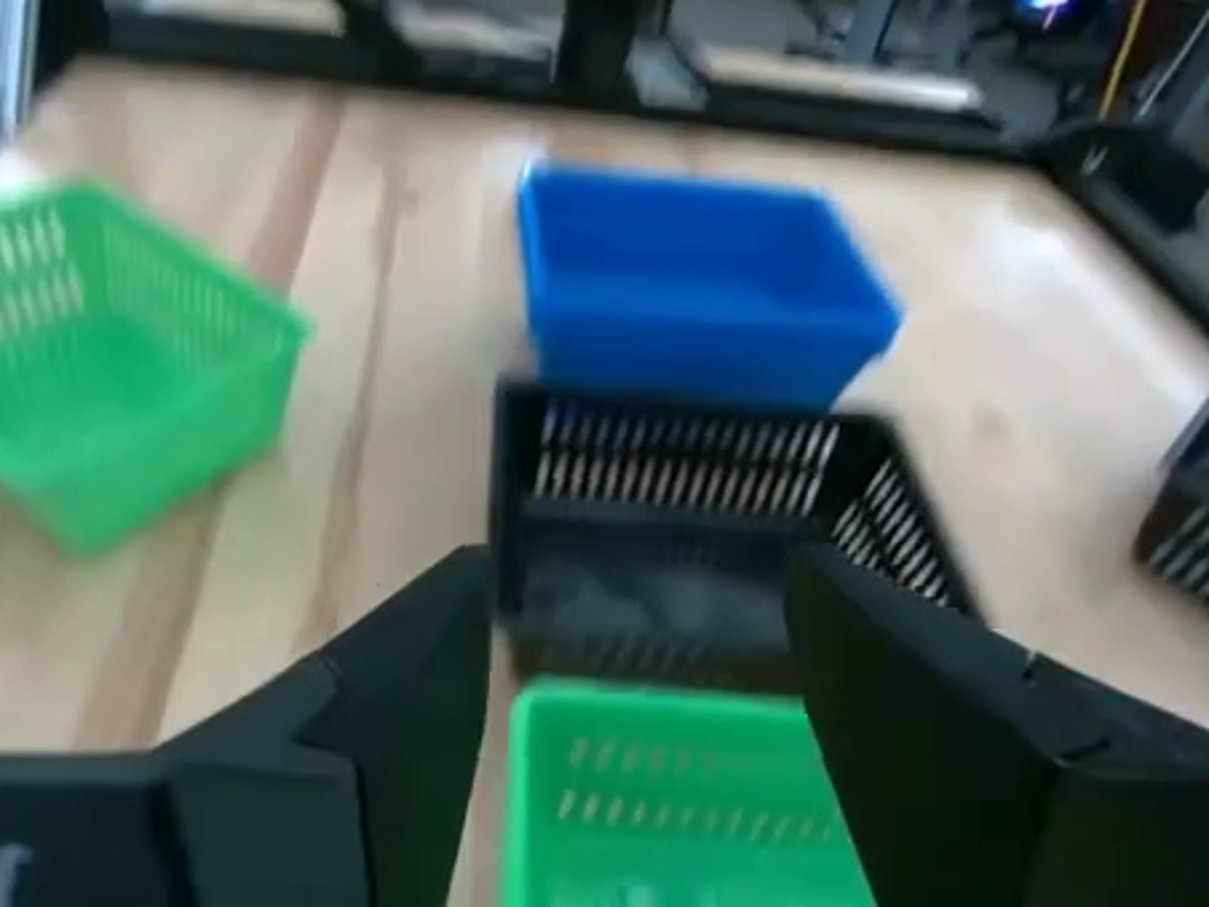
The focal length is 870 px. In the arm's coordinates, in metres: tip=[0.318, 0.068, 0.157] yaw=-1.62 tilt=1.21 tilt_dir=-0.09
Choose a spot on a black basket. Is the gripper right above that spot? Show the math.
Black basket: pixel (662, 496)
Where the gripper would land: below the picture
Offset right in the picture ≈ 0.051 m
Offset up in the picture ≈ 0.170 m
Picture right, in the arm's axes = (cos(yaw), sin(yaw)) = (cos(-1.62), sin(-1.62)) = (-0.049, -0.999)
Picture up, in the arm's axes = (-sin(yaw), cos(yaw)) = (0.999, -0.049)
Move = offset right × picture right + offset up × picture up = 0.051 × (-0.049, -0.999) + 0.170 × (0.999, -0.049) = (0.167, -0.059) m
Target = tip + move = (0.318, 0.068) + (0.167, -0.059) = (0.485, 0.009) m
Distance to move = √(0.167² + (-0.059)²) = 0.177 m
Lined up (within 0.02 m)? 0.177 ≥ 0.02, so no
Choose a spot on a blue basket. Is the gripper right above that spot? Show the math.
Blue basket: pixel (755, 290)
Where the gripper would land: below the picture
Offset right in the picture ≈ 0.113 m
Offset up in the picture ≈ 0.314 m
Picture right, in the arm's axes = (cos(yaw), sin(yaw)) = (cos(-1.62), sin(-1.62)) = (-0.049, -0.999)
Picture up, in the arm's axes = (-sin(yaw), cos(yaw)) = (0.999, -0.049)
Move = offset right × picture right + offset up × picture up = 0.113 × (-0.049, -0.999) + 0.314 × (0.999, -0.049) = (0.308, -0.128) m
Target = tip + move = (0.318, 0.068) + (0.308, -0.128) = (0.626, -0.060) m
Distance to move = √(0.308² + (-0.128)²) = 0.334 m
Lined up (within 0.02 m)? 0.334 ≥ 0.02, so no
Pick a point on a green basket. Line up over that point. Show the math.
Green basket: pixel (89, 354)
Where the gripper would land: below the picture
Offset right in the picture ≈ -0.194 m
Offset up in the picture ≈ 0.231 m
Picture right, in the arm's axes = (cos(yaw), sin(yaw)) = (cos(-1.62), sin(-1.62)) = (-0.049, -0.999)
Picture up, in the arm's axes = (-sin(yaw), cos(yaw)) = (0.999, -0.049)
Move = offset right × picture right + offset up × picture up = -0.194 × (-0.049, -0.999) + 0.231 × (0.999, -0.049) = (0.240, 0.182) m
Target = tip + move = (0.318, 0.068) + (0.240, 0.182) = (0.558, 0.250) m
Distance to move = √(0.240² + 0.182²) = 0.301 m
Lined up to begin with (within 0.02 m)? 0.301 ≥ 0.02, so no
